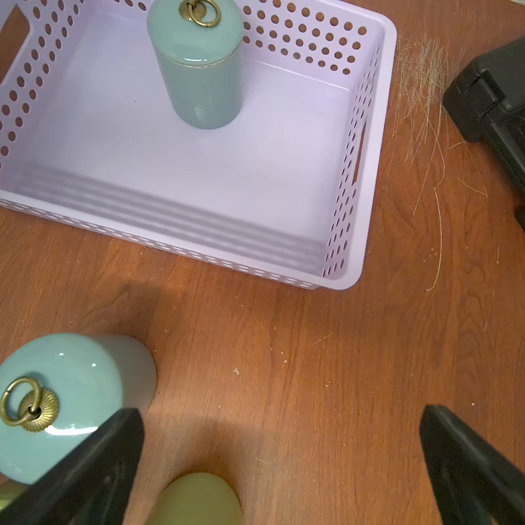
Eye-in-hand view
distance from fingertips to the teal tea canister near <194, 28>? A rough figure will do. Say it as you would aloud.
Answer: twenty-seven centimetres
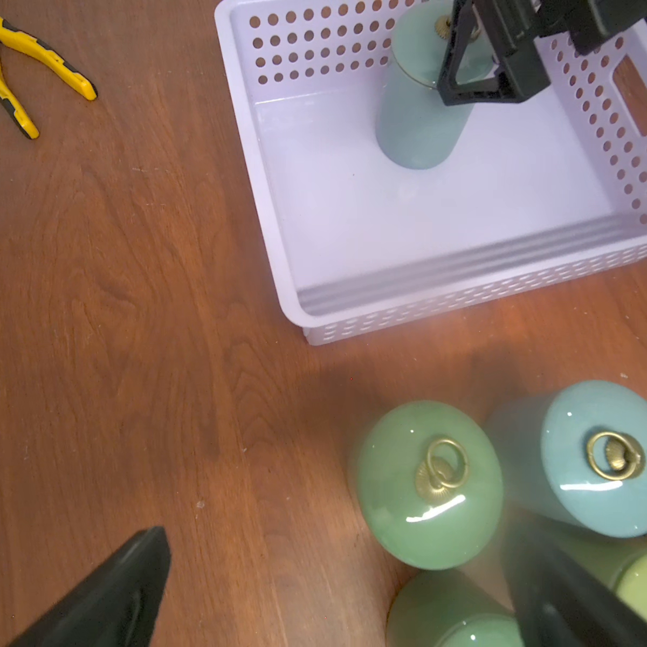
distance from fingertips to the green canister near <427, 473>? A rough figure will do. Say it as you would aloud.
Answer: ten centimetres
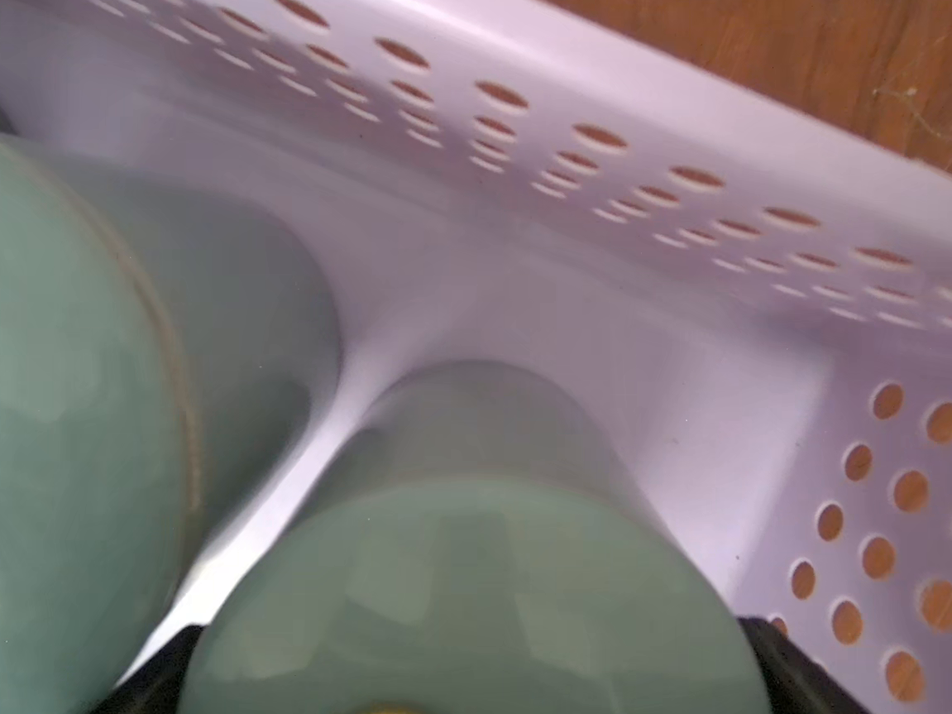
distance from fingertips to the dark green glazed cylindrical canister near <26, 350>? A rough figure will do. Say it as you would aloud.
Answer: eight centimetres
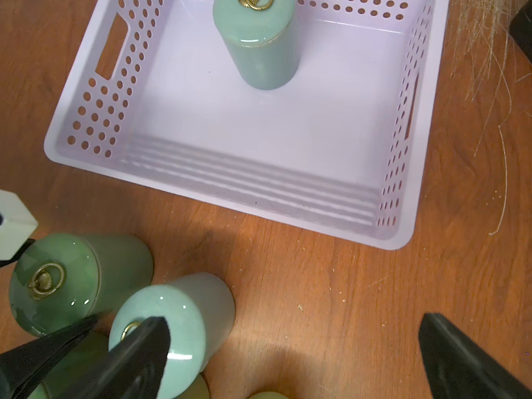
distance from fingertips to the teal tea canister near <254, 2>? A rough figure will do. Say it as you would aloud.
Answer: twenty-five centimetres
